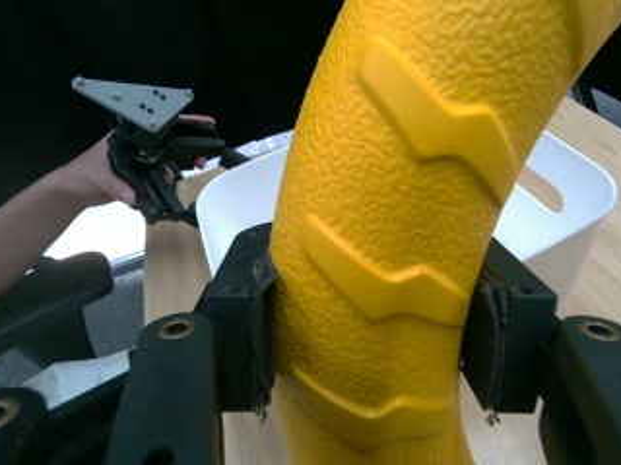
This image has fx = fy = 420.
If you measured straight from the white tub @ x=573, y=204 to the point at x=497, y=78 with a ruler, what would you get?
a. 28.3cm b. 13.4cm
a
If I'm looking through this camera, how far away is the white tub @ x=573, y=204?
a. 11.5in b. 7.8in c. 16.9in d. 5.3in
a
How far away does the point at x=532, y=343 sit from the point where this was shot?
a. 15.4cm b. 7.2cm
b
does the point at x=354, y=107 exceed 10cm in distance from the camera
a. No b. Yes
a
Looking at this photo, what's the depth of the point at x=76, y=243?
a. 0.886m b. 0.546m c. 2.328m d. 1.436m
d
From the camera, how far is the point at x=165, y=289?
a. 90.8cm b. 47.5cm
b
